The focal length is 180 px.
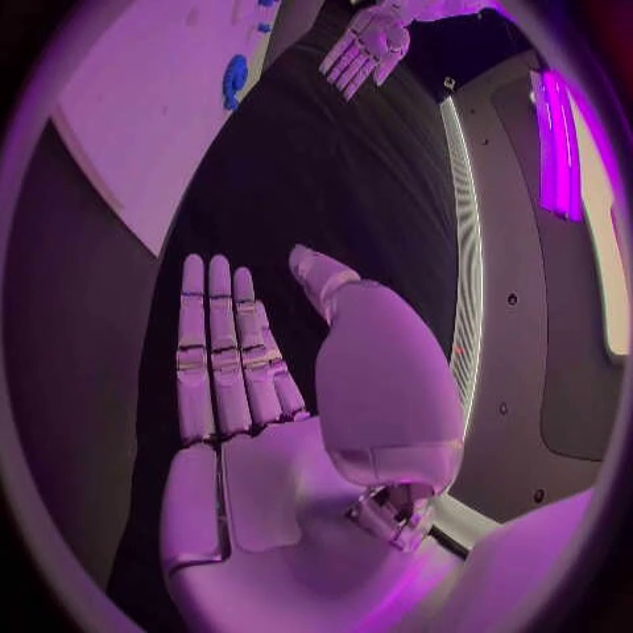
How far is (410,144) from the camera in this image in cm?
105.0

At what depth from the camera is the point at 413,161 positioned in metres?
1.054

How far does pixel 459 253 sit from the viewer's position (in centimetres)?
143.9

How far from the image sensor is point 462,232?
1.478 meters
